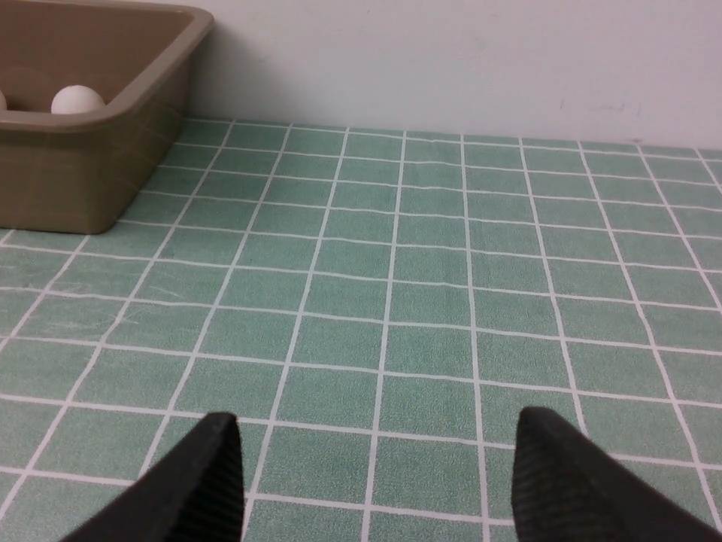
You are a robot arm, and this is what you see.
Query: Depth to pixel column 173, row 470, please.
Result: 9 centimetres.
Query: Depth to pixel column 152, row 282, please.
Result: 40 centimetres.
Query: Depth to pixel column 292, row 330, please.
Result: 37 centimetres.
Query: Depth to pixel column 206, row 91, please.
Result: 58 centimetres.
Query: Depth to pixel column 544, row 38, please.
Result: 53 centimetres.
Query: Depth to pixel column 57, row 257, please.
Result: 41 centimetres.
